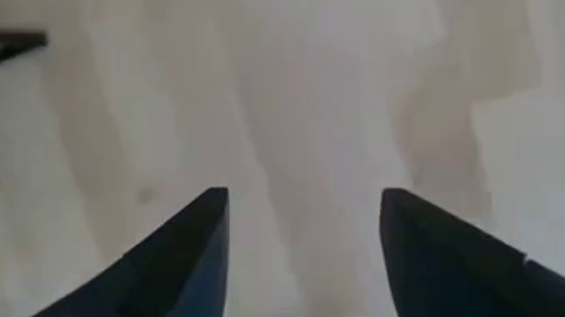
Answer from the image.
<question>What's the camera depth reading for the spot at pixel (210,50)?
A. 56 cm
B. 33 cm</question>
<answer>B</answer>
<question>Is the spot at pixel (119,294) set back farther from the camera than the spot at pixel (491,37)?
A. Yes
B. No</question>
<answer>B</answer>
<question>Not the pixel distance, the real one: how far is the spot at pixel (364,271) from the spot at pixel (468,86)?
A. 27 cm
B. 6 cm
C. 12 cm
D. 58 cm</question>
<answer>C</answer>
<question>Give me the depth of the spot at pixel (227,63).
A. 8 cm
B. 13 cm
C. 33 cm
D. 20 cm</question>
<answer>C</answer>
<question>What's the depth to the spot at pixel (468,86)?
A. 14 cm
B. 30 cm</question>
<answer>B</answer>
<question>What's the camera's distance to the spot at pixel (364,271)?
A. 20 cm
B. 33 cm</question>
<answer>B</answer>
